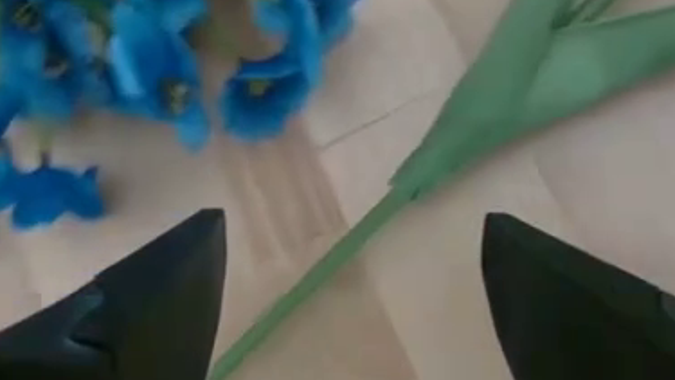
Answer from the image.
Question: Turning the picture 90 degrees clockwise into portrait, which half would hold the blue spray at (x=33, y=38), the top or bottom?
Answer: Top.

Question: Gripper's trailing side when heading for the blue spray at (x=33, y=38), camera view: right or left?
Answer: Right.

